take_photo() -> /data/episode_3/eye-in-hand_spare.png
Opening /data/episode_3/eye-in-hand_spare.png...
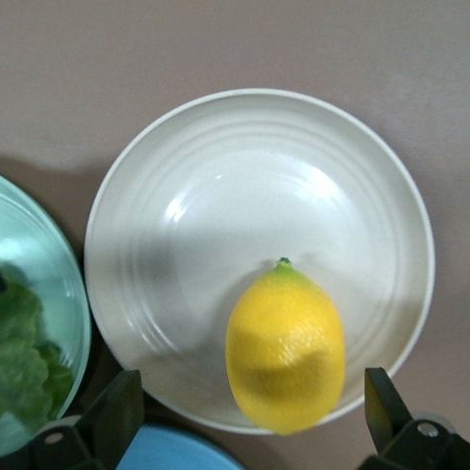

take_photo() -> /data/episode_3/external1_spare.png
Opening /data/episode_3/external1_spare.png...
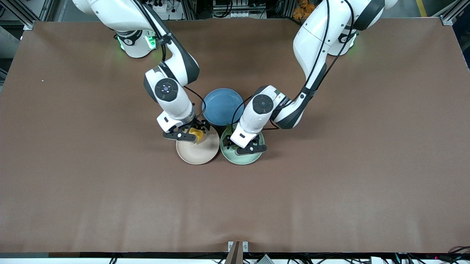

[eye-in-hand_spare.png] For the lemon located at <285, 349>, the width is 6.8 cm.
